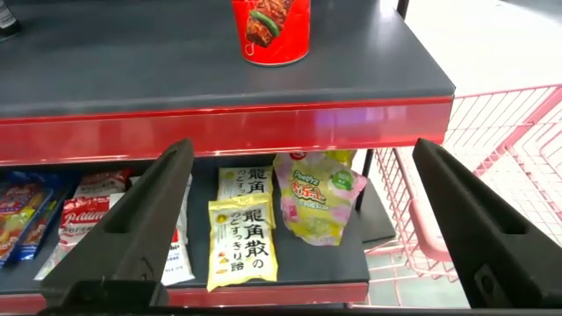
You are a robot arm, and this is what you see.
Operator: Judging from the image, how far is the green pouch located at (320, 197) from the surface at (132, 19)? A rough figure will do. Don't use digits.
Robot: three hundred ninety-eight millimetres
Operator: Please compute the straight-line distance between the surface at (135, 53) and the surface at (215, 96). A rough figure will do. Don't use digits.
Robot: one hundred forty millimetres
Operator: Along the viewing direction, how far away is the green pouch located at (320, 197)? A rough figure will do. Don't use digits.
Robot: five hundred twenty millimetres
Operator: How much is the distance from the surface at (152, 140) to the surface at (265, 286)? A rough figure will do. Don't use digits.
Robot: four hundred one millimetres
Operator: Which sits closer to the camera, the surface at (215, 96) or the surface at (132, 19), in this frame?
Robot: the surface at (215, 96)
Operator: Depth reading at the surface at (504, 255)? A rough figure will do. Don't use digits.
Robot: seventy-two millimetres
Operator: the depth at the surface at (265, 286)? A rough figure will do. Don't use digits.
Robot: five hundred forty-four millimetres
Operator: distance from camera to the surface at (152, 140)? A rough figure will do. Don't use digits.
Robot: two hundred fifty millimetres
